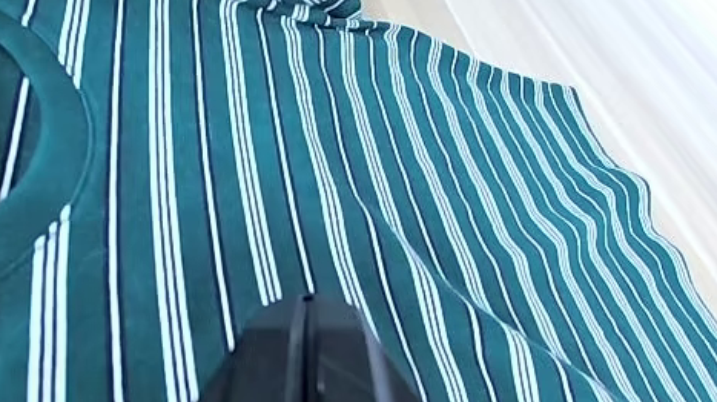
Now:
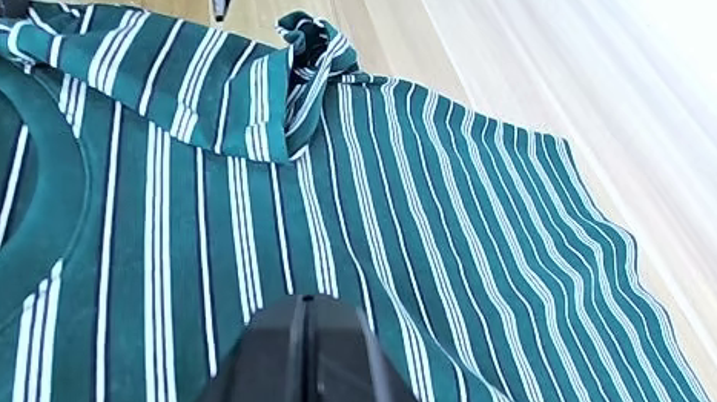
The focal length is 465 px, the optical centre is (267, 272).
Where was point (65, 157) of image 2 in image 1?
[67, 107]
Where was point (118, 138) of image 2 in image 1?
[119, 88]
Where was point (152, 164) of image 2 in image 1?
[154, 114]
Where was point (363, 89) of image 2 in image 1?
[365, 37]
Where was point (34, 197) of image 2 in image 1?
[39, 144]
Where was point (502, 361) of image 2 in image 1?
[515, 301]
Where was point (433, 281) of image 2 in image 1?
[442, 226]
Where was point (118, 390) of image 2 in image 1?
[133, 326]
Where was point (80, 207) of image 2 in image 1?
[85, 154]
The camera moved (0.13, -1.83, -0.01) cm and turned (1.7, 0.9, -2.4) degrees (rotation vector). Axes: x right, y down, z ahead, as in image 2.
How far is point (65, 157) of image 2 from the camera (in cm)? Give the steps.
Match in image 1: (67, 107)
Lens distortion: small
Without the rotation = (67, 107) rotated by (-1.7, -0.9, 2.4) degrees = (67, 113)
Parallax in y = 113 - 157 = -44 px
Pixels from centre = 113 - 272 = -159 px
Depth = (focal length * move down - pixels from centre * move ahead) / parallax = (465 * (-1.83) - (-159) * (-0.01)) / (-44) = (-850.95 - 1.59) / (-44) = -852.54 / (-44) = 19.4 cm
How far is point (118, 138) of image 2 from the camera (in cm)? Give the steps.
Match in image 1: (119, 88)
Lens distortion: small
Without the rotation = (119, 88) rotated by (-1.7, -0.9, 2.4) degrees = (120, 97)
Parallax in y = 97 - 138 = -41 px
Pixels from centre = 97 - 272 = -175 px
Depth = (focal length * move down - pixels from centre * move ahead) / parallax = (465 * (-1.83) - (-175) * (-0.01)) / (-41) = (-850.95 - 1.75) / (-41) = -852.7 / (-41) = 20.8 cm
